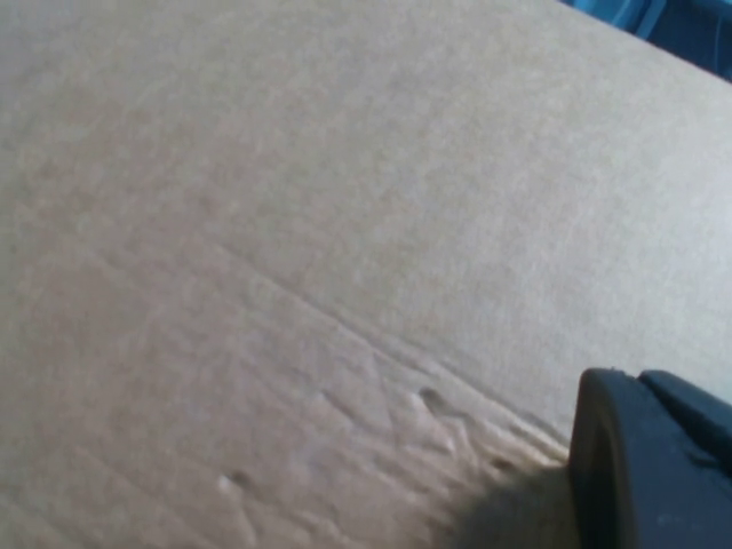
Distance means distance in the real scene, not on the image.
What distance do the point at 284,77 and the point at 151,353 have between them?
5.60 inches

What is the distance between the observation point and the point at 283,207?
25.9 centimetres

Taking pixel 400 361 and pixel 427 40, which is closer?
pixel 400 361

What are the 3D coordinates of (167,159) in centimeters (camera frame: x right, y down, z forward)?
(-7.2, -4.7, 26.2)

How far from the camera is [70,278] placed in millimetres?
225

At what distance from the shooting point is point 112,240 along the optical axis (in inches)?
9.31

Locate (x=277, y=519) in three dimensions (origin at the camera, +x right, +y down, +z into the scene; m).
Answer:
(-0.023, 0.066, 0.195)

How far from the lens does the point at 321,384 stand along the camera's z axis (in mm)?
220

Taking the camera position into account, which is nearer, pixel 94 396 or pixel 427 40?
pixel 94 396

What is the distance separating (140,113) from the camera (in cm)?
27.1

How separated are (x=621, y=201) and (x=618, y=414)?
0.21m

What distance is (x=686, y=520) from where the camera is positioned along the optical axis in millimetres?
73

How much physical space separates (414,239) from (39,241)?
0.427ft

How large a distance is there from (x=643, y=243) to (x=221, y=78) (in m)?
0.18

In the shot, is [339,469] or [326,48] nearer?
[339,469]

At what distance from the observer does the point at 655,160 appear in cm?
30.6

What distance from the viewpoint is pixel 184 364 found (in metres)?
0.22

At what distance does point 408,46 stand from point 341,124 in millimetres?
63

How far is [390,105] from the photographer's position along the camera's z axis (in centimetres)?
30.0

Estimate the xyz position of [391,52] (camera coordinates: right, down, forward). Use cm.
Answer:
(1.5, -10.7, 31.9)

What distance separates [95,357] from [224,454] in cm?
5.0
